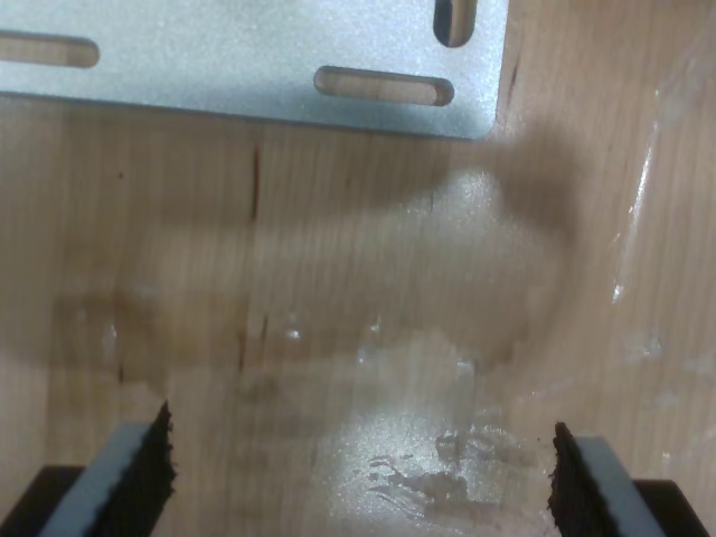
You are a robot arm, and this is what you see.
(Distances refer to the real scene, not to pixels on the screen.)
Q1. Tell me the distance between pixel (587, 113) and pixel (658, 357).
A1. roughly 6.5 centimeters

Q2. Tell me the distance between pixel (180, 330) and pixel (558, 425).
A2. roughly 9.8 centimeters

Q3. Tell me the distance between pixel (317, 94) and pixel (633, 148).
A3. roughly 7.9 centimeters

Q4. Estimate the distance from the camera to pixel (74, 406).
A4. roughly 16.0 centimeters

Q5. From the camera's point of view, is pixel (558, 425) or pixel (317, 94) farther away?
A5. pixel (558, 425)

